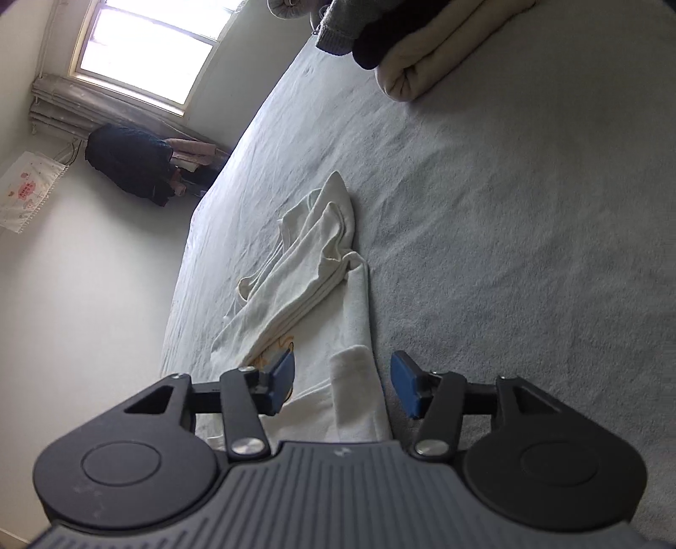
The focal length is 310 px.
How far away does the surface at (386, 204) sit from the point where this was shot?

25 cm

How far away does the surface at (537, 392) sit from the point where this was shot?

7 cm

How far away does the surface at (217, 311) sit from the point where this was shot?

61 cm

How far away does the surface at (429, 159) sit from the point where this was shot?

23 cm

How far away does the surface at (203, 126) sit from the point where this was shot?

227 cm

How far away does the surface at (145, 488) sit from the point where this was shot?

4 cm

